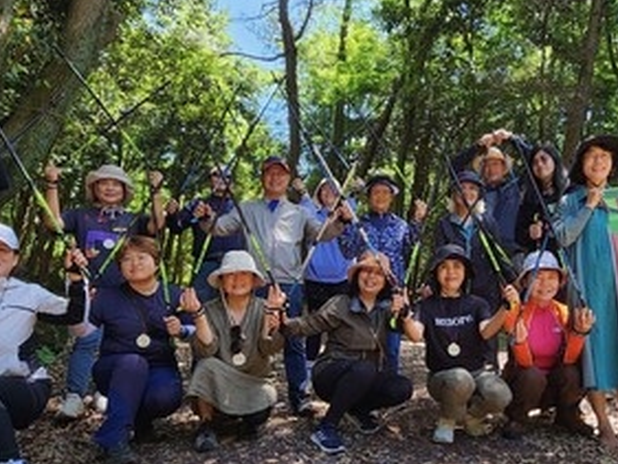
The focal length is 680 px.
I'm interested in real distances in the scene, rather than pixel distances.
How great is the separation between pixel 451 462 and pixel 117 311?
8.25 feet

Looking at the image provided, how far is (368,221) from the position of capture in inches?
248

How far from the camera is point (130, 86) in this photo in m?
13.5

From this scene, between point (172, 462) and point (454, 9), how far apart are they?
15203mm

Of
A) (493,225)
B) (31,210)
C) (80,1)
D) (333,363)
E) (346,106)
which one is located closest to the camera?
(333,363)

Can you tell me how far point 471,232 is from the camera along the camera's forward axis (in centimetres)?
592

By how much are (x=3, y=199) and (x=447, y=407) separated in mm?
5833

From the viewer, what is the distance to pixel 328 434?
473 centimetres

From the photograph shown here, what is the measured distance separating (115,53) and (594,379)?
1018 cm

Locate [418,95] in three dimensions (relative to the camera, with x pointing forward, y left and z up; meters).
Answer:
(17.29, -2.87, 3.48)

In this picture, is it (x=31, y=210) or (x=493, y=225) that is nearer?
(x=493, y=225)

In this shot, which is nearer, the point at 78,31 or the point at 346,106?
the point at 78,31

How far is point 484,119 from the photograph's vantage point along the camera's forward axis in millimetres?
16620

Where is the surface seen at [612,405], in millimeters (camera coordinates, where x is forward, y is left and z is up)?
(5666, -2720, -1557)

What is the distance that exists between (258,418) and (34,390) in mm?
1454

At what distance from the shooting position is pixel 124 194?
6095 mm

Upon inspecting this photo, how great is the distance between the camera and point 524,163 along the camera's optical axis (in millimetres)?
5418

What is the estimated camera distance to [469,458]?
4497 millimetres

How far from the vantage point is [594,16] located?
36.5 ft

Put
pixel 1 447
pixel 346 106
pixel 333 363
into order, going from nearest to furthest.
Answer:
1. pixel 1 447
2. pixel 333 363
3. pixel 346 106

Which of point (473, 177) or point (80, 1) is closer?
point (473, 177)

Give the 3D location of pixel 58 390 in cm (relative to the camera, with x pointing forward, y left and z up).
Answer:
(685, 236, -153)

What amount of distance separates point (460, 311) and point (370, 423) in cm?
112
